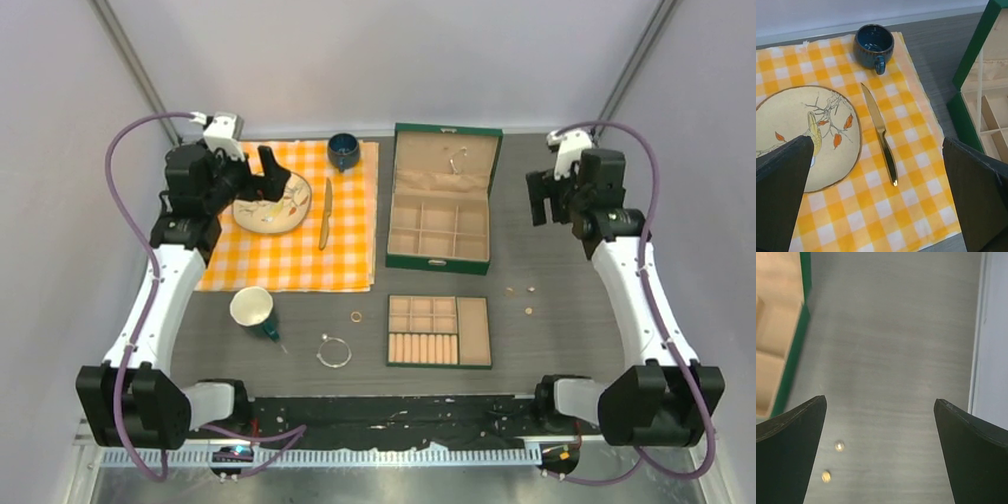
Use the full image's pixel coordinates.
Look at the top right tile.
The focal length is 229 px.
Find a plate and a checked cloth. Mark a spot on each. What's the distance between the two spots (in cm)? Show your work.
Plate: pixel (783, 124), depth: about 40.7 cm
Checked cloth: pixel (916, 165), depth: about 42.3 cm
Difference in the image plane: about 25.3 cm
Depth difference = 42.3 - 40.7 = 1.6 cm
Total distance = sqrt(difference in the image plane^2 + depth difference^2) = sqrt(25.3^2 + 1.6^2) = 25.4 cm
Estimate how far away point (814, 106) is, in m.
0.430
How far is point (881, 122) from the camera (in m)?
0.448
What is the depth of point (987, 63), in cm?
41.9
